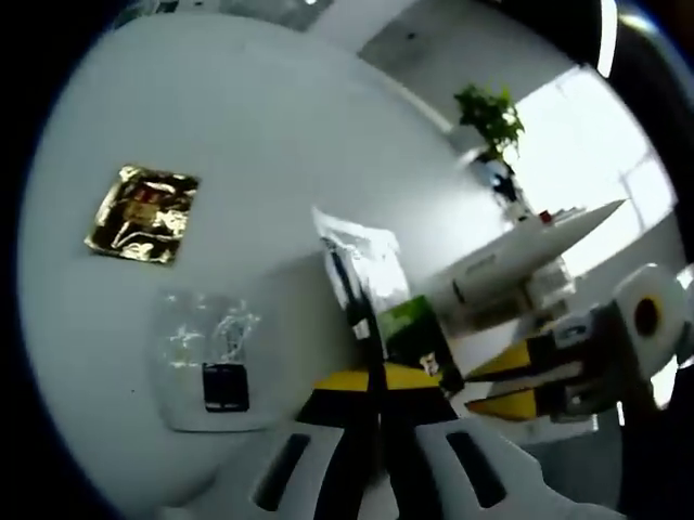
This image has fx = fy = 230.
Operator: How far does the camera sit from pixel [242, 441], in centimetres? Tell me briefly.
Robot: Pixel [242, 441] sits 7.0cm from the camera.
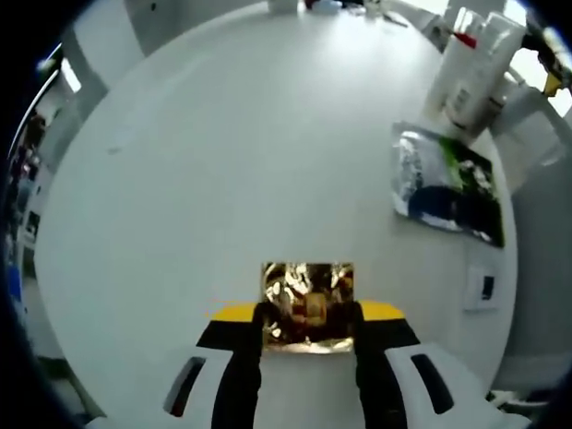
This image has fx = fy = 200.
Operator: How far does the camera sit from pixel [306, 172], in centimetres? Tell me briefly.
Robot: Pixel [306, 172] sits 15.7cm from the camera.
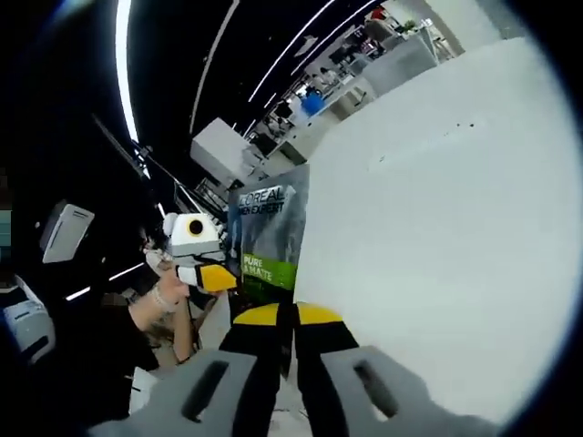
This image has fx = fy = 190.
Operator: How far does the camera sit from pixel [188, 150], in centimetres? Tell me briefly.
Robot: Pixel [188, 150] sits 449.7cm from the camera.
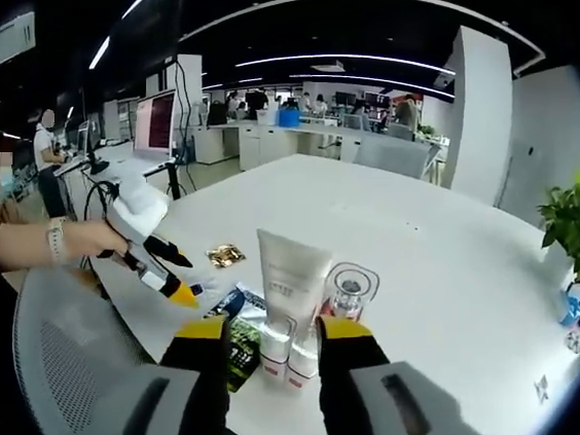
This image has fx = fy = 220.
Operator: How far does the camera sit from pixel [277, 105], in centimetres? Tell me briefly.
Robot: Pixel [277, 105] sits 278.3cm from the camera.
